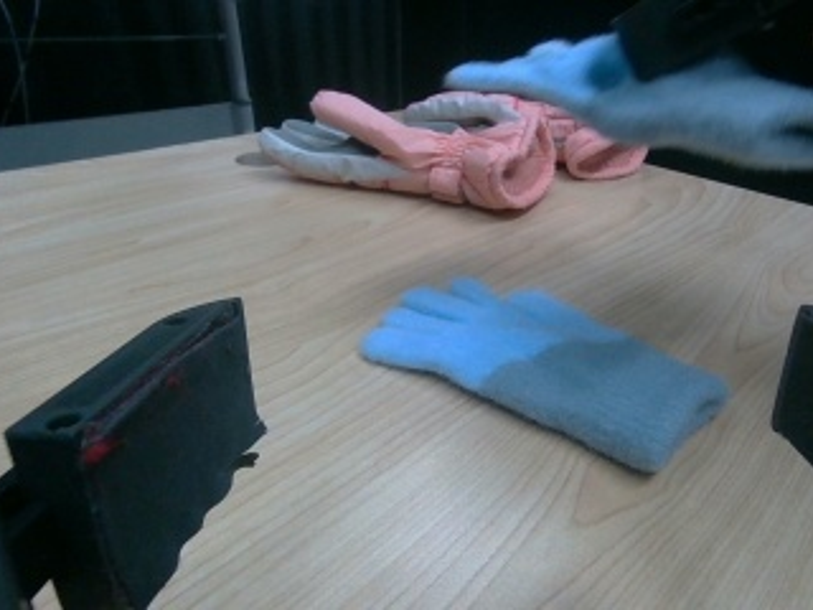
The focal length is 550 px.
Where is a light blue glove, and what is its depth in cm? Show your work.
Location: (517, 346)
Edge pixels: (403, 304), (699, 426)
Size in pixels = √((699 - 403)² + (426 - 304)²) = 320 px
Real size ≈ 13.1 cm
Distance from the camera = focal length × real size / size in pixels = 550 × 13.1 / 320 = 22.5 cm
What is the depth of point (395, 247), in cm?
31.6
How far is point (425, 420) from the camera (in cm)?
19.3
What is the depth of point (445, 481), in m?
0.170
